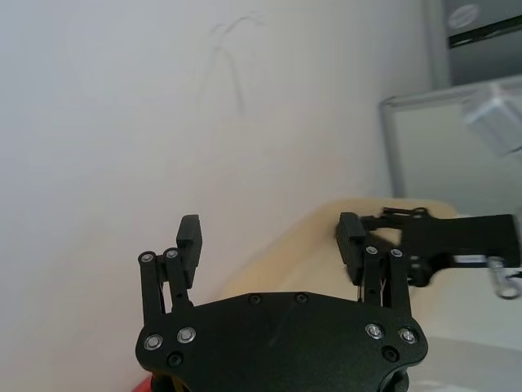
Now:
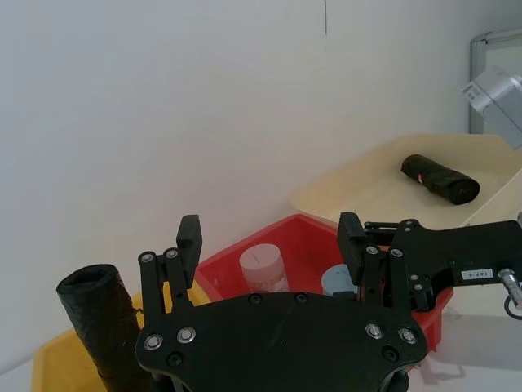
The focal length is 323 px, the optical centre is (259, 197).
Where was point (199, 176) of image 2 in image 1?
[111, 288]
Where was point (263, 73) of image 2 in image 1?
[176, 164]
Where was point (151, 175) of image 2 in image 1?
[46, 301]
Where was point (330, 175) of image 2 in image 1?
[264, 255]
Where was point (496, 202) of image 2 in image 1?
hidden
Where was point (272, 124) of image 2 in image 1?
[193, 214]
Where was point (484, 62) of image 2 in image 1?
[393, 123]
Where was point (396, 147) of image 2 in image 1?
[327, 214]
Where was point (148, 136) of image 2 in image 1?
[39, 256]
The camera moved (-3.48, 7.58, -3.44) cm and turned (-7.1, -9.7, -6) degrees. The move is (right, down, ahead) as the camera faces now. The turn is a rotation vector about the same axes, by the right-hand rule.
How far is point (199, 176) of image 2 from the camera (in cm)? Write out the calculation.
Match in image 1: (111, 288)
Lens distortion: small
With the camera's turn undone = (111, 288) rotated by (7.1, 9.7, 6) degrees = (170, 230)
Parallax in y = 230 - 176 = 54 px
Pixels from centre = 230 - 197 = 33 px
Depth = (focal length * move down - pixels from centre * move ahead) / parallax = (323 * 7.58 - 33 * (-3.44)) / 54 = (2448.34 - (-113.52)) / 54 = 2561.86 / 54 = 47.4 cm
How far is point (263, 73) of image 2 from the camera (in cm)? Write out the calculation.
Match in image 1: (176, 164)
Lens distortion: small
With the camera's turn undone = (176, 164) rotated by (7.1, 9.7, 6) degrees = (237, 119)
Parallax in y = 119 - 73 = 46 px
Pixels from centre = 119 - 197 = -78 px
Depth = (focal length * move down - pixels from centre * move ahead) / parallax = (323 * 7.58 - (-78) * (-3.44)) / 46 = (2448.34 - 268.32) / 46 = 2180.02 / 46 = 47.4 cm
